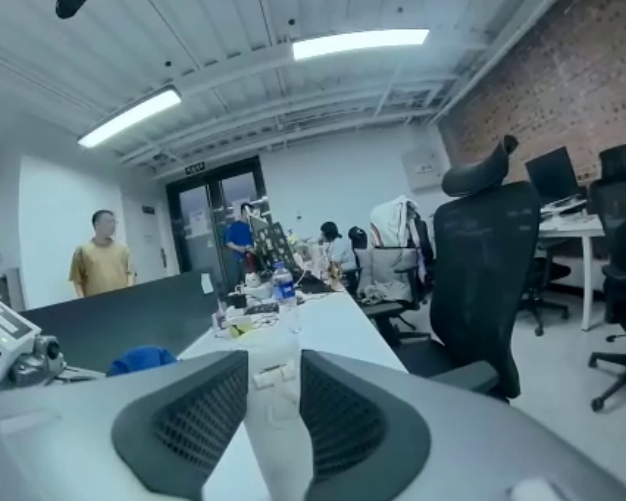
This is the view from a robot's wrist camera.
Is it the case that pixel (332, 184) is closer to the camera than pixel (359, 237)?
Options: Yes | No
No
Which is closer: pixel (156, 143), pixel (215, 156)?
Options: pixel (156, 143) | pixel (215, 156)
pixel (156, 143)
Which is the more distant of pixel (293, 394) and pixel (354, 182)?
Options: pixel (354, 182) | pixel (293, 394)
pixel (354, 182)
